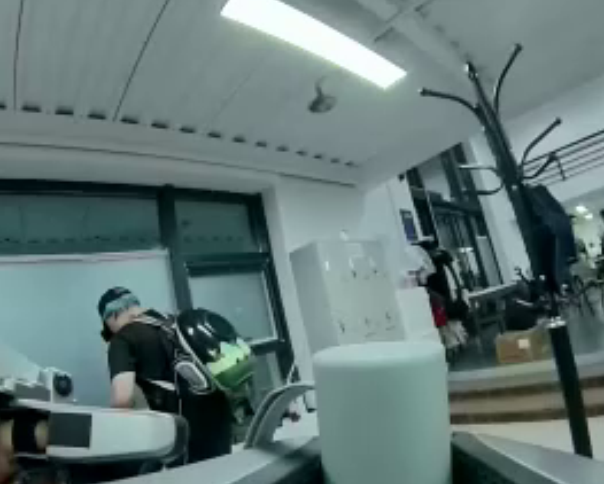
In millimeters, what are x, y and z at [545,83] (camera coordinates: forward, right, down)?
(2585, 2199, -1572)

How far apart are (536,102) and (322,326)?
115.62 inches

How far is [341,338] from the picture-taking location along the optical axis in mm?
2785

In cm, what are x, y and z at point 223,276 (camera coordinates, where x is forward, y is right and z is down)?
(326.3, -72.7, 31.2)

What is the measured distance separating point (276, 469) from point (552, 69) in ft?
12.146

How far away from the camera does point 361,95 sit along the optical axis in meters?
2.789

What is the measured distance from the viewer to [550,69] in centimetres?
249.8

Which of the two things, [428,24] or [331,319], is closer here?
[428,24]

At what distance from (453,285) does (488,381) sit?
155.2cm

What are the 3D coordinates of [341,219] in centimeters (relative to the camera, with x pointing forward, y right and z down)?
(385.8, 42.7, -26.0)

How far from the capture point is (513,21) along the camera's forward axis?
197.8cm

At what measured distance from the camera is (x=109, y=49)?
1.889 metres

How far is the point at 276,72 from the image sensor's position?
2.399 m

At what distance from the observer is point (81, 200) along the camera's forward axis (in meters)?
2.739

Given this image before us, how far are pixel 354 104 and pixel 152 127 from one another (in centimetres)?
167.1

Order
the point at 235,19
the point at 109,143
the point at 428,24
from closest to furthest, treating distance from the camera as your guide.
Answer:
1. the point at 235,19
2. the point at 428,24
3. the point at 109,143

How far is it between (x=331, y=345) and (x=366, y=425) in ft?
9.475

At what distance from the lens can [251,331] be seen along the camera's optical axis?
10.639 ft

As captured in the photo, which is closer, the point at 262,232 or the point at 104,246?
the point at 104,246

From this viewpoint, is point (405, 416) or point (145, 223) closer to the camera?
point (405, 416)

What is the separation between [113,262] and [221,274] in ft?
3.062

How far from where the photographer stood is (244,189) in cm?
353.6

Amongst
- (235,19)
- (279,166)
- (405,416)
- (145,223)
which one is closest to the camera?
(405,416)
